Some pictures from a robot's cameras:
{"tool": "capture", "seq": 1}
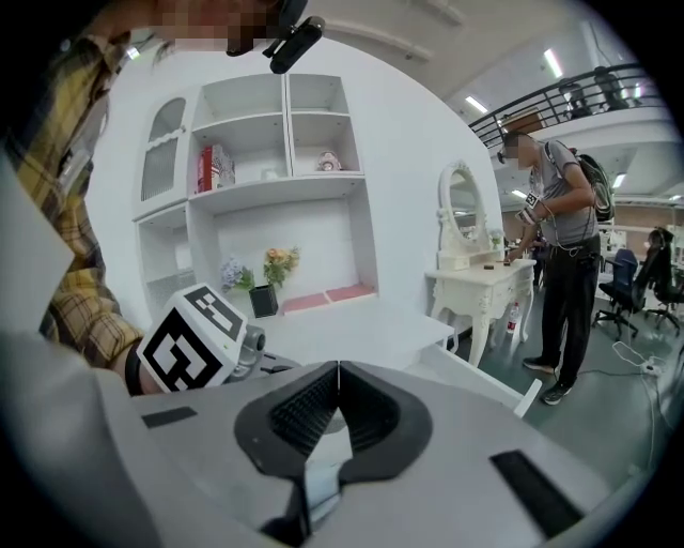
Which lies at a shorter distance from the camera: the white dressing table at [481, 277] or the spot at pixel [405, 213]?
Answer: white dressing table at [481, 277]
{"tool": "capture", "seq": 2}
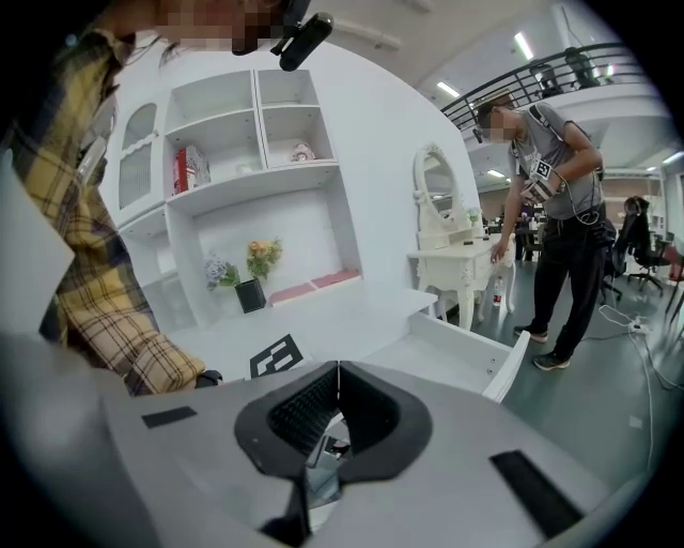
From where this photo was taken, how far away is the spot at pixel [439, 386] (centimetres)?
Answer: 6.2
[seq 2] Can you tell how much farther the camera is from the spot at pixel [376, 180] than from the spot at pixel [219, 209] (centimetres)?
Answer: 29.1
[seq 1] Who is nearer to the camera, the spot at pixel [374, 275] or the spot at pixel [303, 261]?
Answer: spot at pixel [374, 275]
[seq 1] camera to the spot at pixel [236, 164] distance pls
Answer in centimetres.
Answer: 63.1
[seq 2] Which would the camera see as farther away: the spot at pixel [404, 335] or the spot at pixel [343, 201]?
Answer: spot at pixel [343, 201]
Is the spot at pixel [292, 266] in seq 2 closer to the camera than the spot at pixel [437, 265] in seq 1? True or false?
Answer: true
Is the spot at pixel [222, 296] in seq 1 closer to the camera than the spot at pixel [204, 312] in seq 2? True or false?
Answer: false
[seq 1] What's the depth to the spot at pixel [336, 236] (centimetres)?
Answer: 83.3
